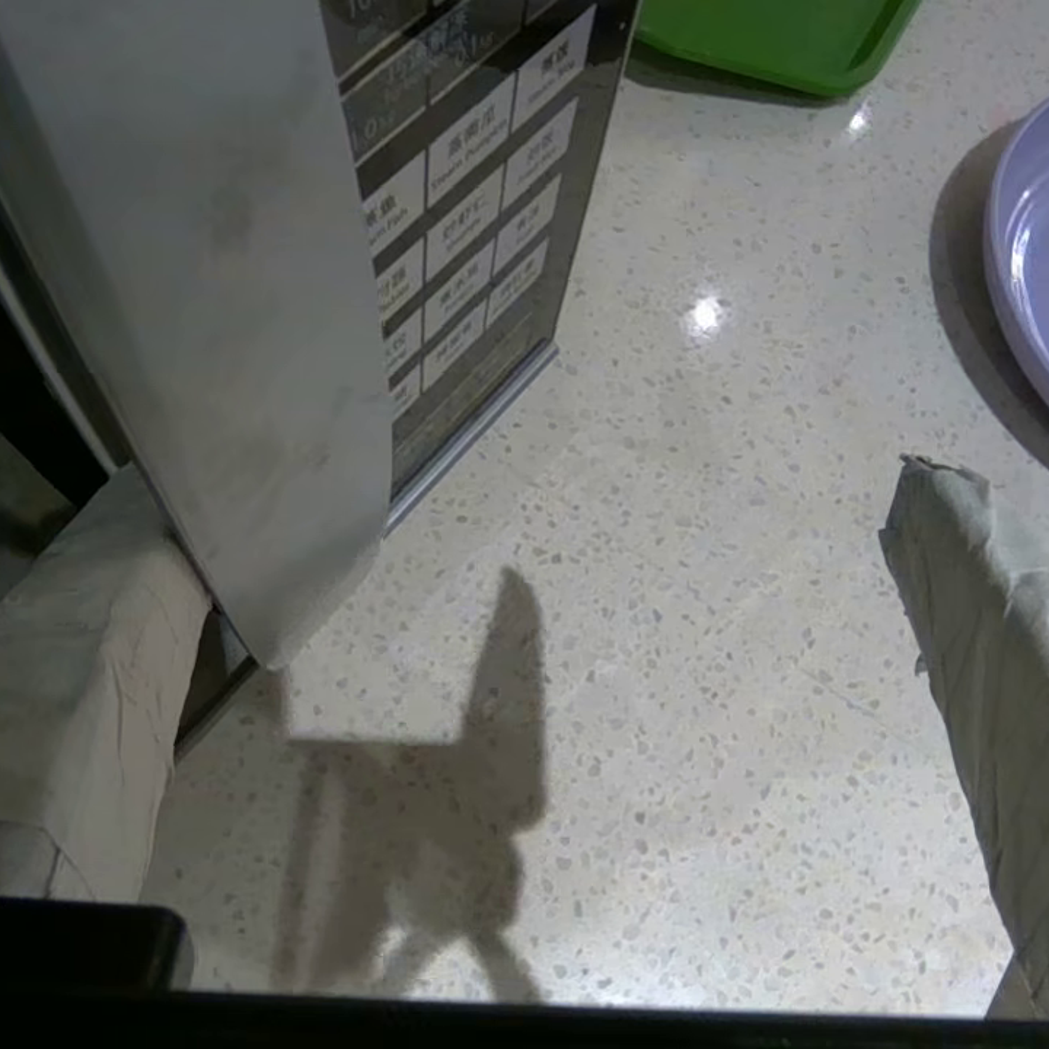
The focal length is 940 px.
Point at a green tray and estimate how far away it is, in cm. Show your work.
Pixel: (809, 45)
Edges: (653, 48), (892, 48)
Size in the image = 892 - 653 = 239 px
Real size ≈ 9.3 cm
Depth = focal length × real size / size in the image = 940 × 9.3 / 239 = 36.6 cm
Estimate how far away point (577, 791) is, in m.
0.263
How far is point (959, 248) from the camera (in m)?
0.349
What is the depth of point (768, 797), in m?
0.268
